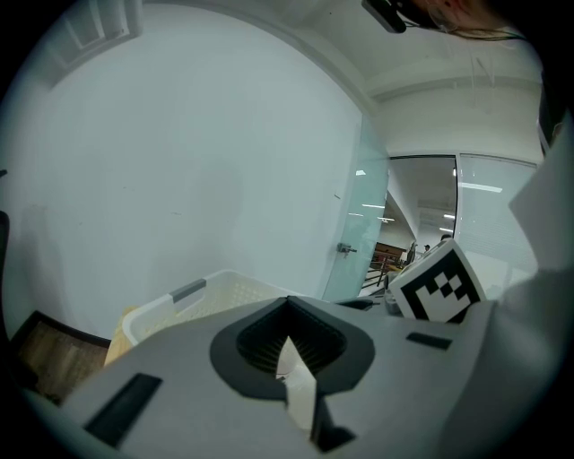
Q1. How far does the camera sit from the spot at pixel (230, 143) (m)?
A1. roughly 0.58m

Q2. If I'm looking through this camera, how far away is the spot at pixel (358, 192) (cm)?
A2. roughly 112cm

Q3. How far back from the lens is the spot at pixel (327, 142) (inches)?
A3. roughly 35in

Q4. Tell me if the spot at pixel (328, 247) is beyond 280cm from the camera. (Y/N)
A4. N

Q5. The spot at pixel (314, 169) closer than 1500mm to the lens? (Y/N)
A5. Y

